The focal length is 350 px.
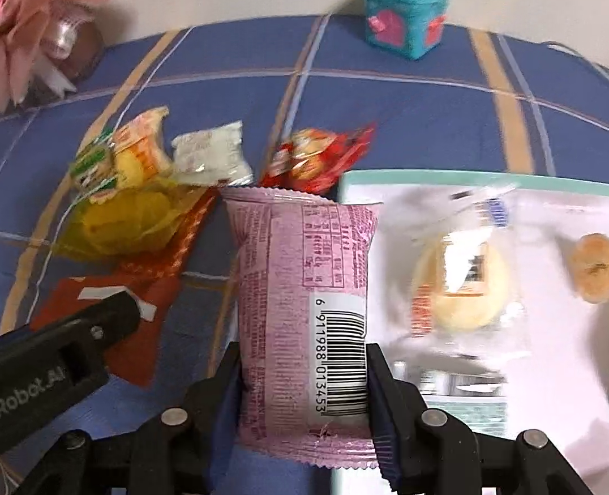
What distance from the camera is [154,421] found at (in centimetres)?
7.1

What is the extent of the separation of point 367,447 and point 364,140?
17.9cm

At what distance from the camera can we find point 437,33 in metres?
0.32

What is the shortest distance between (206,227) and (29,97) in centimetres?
47.7

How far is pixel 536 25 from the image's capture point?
0.32m

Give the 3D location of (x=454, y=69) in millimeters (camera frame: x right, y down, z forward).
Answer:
(159, -189, 311)

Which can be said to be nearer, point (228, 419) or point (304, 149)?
point (228, 419)

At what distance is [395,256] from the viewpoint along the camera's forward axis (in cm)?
22.3

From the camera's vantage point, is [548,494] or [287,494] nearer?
[548,494]

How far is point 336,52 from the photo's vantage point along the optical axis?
340mm

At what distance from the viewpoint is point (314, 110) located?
295 millimetres

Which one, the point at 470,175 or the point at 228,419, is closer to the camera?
the point at 228,419

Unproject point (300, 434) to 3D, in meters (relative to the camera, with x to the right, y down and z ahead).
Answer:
(-0.001, 0.053, 0.089)

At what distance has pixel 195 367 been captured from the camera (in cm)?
20.5

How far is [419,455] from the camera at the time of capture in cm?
6.6

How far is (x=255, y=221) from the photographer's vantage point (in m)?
0.12

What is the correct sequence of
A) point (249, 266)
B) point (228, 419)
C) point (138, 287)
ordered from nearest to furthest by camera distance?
point (228, 419) → point (249, 266) → point (138, 287)

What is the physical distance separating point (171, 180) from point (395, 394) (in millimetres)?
214

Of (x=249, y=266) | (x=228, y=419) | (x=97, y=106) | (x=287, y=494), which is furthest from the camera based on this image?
(x=97, y=106)

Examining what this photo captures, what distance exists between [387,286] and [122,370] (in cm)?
15.9

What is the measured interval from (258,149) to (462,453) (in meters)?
0.26

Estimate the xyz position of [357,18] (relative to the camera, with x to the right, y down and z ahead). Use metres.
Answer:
(0.070, -0.301, 0.382)

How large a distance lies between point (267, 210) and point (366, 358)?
59 millimetres
